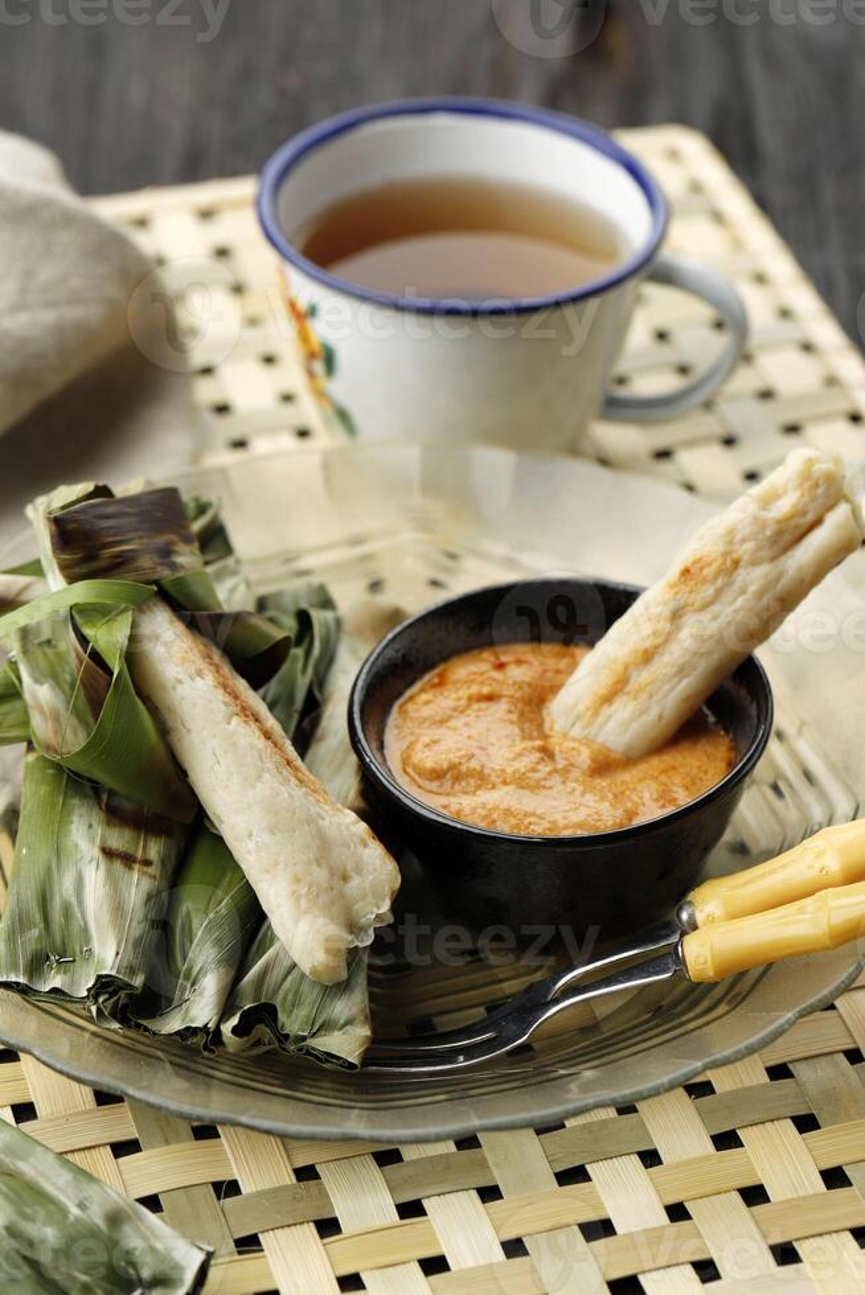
Q: Give me the width of the white enamel mug seen at <494, 337>, please. Give it in inches. Number only.
A: 3.0
Q: How much jaw opening does the black ceramic bowl require? Give it in inches. Number only.
A: 2.6
Q: In this picture, how far from the camera is the black ceramic bowl? Give it in inches. Number only.
A: 15.2
